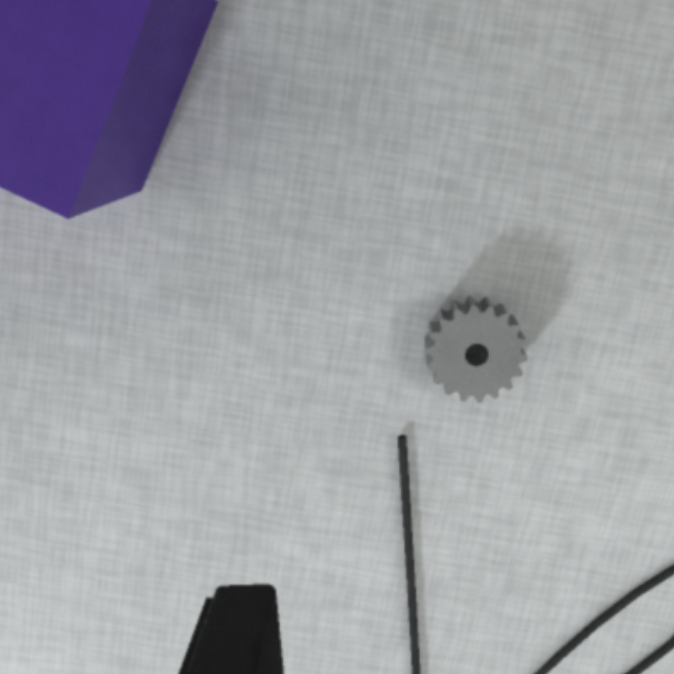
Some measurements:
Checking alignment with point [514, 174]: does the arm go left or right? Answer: Pretty sure it's right.
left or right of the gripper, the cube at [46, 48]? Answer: For the cube at [46, 48], it's left.
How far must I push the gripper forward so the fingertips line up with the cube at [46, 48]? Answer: Approximately 9.1 centimeters.
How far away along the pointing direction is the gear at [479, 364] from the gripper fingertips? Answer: Estimated 13.8 centimeters.
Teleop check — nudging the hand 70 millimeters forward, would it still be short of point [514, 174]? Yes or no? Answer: Yes.
